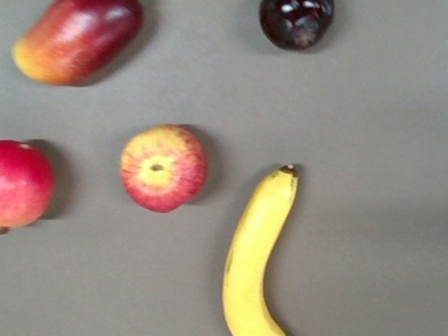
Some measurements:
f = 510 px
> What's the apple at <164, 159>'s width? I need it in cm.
About 7.3 cm
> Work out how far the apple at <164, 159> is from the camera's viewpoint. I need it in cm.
About 42.0 cm
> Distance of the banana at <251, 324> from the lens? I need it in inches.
About 18.3 in
